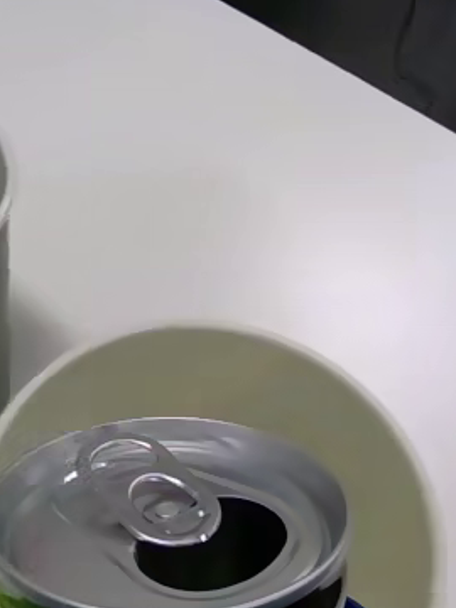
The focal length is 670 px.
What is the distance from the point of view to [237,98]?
88.1cm

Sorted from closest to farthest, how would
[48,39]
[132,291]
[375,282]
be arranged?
[132,291] < [375,282] < [48,39]

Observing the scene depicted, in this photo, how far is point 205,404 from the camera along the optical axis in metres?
0.378

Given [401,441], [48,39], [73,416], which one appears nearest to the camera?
[401,441]

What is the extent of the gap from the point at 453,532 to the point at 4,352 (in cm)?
38.6

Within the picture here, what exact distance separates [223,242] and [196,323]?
37.0cm

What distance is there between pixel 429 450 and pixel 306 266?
0.225 m

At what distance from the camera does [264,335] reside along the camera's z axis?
0.344m

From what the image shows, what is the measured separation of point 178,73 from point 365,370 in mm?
488

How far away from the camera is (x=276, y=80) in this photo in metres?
0.922

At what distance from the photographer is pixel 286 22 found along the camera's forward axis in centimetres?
274.4

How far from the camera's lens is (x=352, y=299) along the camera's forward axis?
685mm

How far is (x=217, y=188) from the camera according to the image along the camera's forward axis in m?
0.762

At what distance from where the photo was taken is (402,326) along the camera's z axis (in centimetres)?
67.3

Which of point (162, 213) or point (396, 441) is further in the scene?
point (162, 213)

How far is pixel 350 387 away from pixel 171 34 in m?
0.759

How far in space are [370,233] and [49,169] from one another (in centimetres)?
35.8

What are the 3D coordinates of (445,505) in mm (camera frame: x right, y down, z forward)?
(180, 169, 554)

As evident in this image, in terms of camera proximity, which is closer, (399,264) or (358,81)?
(399,264)

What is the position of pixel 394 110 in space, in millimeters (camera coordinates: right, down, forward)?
(214, -249, 921)

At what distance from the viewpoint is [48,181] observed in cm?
72.4

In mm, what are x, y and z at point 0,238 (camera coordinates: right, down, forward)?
(-131, -38, 380)

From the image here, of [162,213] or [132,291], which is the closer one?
[132,291]
